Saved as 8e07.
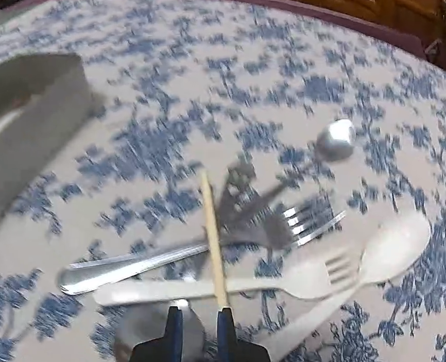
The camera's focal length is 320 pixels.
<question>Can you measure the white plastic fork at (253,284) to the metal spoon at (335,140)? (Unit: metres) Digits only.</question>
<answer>0.135</answer>
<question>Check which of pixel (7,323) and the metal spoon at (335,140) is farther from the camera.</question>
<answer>metal spoon at (335,140)</answer>
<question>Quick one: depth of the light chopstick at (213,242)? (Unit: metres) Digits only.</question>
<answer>0.183</answer>
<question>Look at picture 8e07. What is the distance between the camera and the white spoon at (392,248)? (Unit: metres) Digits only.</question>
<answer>0.180</answer>
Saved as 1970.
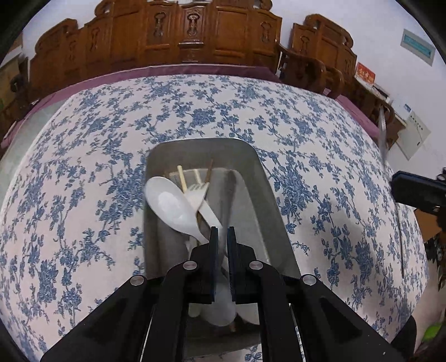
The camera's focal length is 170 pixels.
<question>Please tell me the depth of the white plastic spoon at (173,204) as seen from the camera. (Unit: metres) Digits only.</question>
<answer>0.155</answer>
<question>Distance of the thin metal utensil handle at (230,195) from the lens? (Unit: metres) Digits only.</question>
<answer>0.217</answer>
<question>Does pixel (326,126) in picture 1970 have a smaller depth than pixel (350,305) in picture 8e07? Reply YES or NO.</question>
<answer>NO.</answer>
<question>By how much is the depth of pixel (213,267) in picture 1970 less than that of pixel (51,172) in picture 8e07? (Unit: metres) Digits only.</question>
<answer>0.141</answer>
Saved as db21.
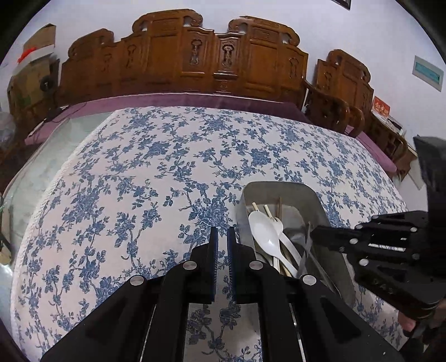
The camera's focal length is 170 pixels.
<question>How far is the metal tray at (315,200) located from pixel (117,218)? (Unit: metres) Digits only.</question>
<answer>0.308</answer>
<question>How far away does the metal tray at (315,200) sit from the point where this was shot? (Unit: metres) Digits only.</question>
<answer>0.239</answer>
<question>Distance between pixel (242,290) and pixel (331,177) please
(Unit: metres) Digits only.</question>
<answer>0.407</answer>
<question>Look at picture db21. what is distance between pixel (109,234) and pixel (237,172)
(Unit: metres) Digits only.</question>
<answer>0.254</answer>
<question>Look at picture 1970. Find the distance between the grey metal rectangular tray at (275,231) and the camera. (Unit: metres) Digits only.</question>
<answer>0.165</answer>
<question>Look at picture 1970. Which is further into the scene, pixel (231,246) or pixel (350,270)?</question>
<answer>pixel (350,270)</answer>
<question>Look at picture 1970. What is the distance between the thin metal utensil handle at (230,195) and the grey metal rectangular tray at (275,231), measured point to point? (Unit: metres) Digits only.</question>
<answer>0.076</answer>
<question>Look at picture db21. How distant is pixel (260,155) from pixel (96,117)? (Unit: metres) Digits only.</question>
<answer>0.597</answer>
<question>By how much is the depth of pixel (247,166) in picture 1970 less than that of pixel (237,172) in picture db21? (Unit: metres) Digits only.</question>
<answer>0.116</answer>
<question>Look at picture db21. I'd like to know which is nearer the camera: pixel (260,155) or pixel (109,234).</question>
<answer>pixel (109,234)</answer>
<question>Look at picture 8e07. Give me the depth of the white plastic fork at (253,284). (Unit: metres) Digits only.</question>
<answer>0.165</answer>
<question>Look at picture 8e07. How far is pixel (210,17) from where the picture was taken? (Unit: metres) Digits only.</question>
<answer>0.476</answer>
